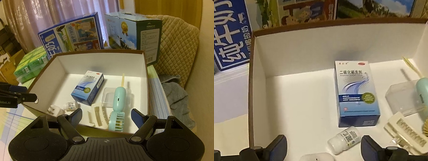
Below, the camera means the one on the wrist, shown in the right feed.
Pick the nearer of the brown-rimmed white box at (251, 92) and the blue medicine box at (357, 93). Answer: It looks like the brown-rimmed white box is nearer.
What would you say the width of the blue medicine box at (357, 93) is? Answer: Around 6.6cm, I'd say.
